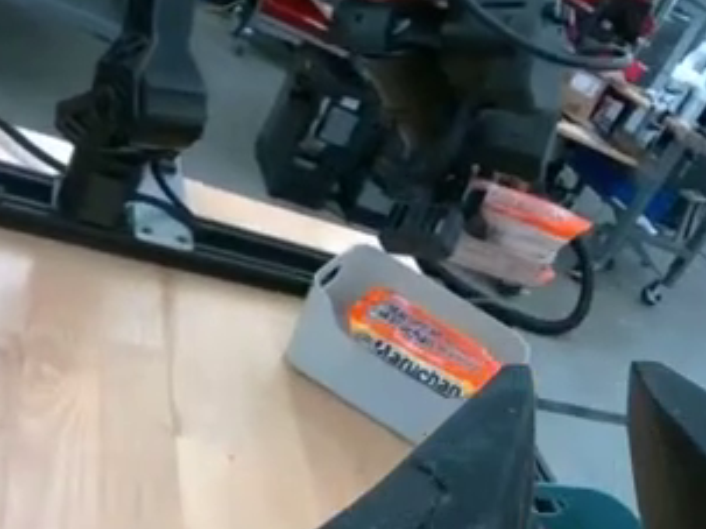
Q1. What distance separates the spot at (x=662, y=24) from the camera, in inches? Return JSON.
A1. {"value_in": 186.2}

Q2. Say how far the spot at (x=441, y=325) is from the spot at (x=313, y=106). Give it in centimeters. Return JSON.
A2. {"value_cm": 256.7}

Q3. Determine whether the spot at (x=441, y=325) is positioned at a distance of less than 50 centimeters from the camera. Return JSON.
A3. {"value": false}

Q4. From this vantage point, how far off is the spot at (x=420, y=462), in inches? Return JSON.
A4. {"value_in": 2.9}

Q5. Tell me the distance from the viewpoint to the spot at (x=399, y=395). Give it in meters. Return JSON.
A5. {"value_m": 0.619}

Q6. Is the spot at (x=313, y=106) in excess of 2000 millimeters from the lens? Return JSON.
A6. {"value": true}

